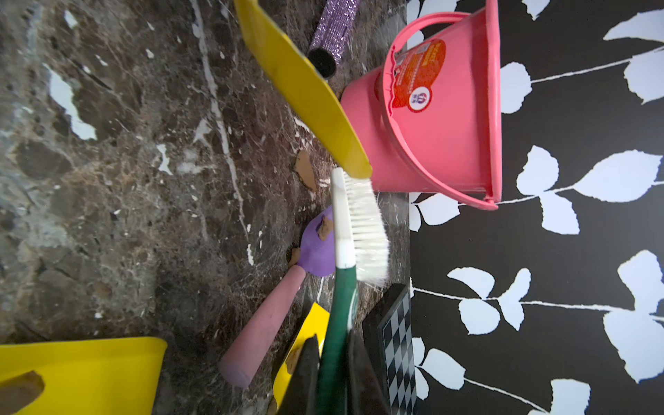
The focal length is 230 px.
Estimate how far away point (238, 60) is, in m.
0.20
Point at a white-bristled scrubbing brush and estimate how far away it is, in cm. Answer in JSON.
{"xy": [360, 238], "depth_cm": 11.9}
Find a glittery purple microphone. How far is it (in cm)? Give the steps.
Position in the image: (326, 48)
Opposite edges: (316, 30), (346, 40)
Apparent size = sqrt((346 - 316)**2 + (40 - 30)**2) = 32 px
Real size ~ 3.5 cm
Depth = focal length * real size / apparent size = 230 * 3.5 / 32 = 25.2 cm
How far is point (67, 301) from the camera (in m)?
0.12
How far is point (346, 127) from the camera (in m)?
0.11
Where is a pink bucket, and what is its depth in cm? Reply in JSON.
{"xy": [423, 107], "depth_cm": 23.8}
